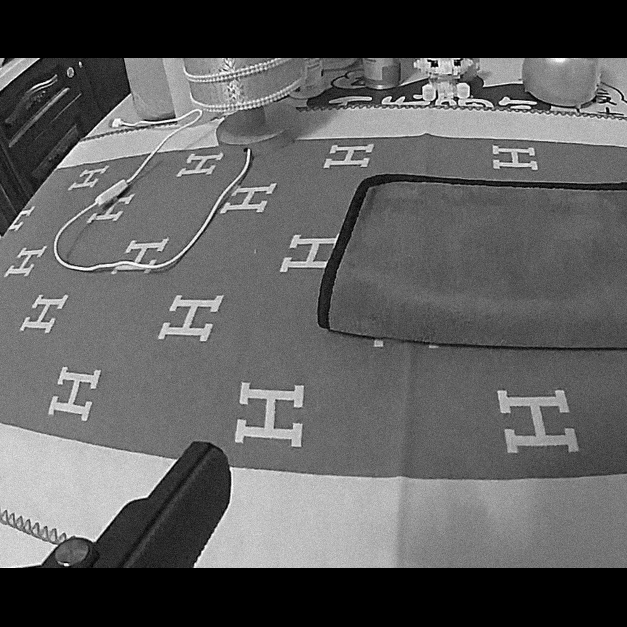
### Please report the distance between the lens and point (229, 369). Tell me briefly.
Point (229, 369) has a depth from the camera of 35.7 centimeters.

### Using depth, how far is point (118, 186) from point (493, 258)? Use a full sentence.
Measured in 3D, the distance from point (118, 186) to point (493, 258) is 41.6 centimeters.

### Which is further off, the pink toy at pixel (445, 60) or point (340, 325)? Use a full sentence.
When the pink toy at pixel (445, 60) and point (340, 325) are compared by camera distance, the farther is the pink toy at pixel (445, 60).

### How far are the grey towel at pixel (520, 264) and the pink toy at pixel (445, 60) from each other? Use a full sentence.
Between the grey towel at pixel (520, 264) and the pink toy at pixel (445, 60), the distance is 32.3 centimeters.

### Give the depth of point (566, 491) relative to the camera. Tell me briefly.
Point (566, 491) has a depth from the camera of 25.1 centimeters.

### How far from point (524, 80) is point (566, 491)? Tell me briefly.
distance from point (566, 491) to point (524, 80) is roughly 51.5 centimeters

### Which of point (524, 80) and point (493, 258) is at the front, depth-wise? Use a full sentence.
In this photo, of point (524, 80) and point (493, 258), the one closer to the camera is point (493, 258).

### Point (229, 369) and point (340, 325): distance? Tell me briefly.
Straight-line distance, point (229, 369) to point (340, 325): 8.9 centimeters.

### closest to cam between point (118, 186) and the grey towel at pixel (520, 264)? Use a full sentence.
From the camera's viewpoint, the closer of point (118, 186) and the grey towel at pixel (520, 264) is the grey towel at pixel (520, 264).

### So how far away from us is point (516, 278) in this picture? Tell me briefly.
Point (516, 278) has a depth from the camera of 34.5 centimeters.

